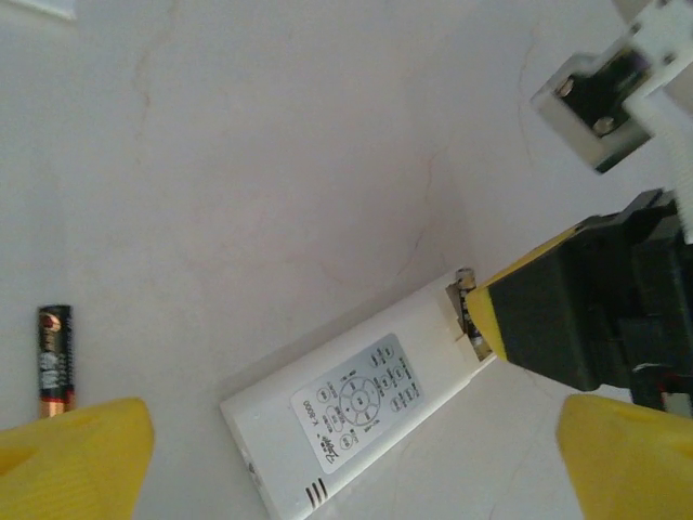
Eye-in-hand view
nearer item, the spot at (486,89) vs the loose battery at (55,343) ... the loose battery at (55,343)
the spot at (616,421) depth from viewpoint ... 0.075 m
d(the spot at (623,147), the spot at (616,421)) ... 0.112 m
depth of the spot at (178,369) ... 0.167 m
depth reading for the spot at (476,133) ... 0.301 m
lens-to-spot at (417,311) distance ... 0.214 m
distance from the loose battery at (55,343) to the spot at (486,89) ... 0.314 m
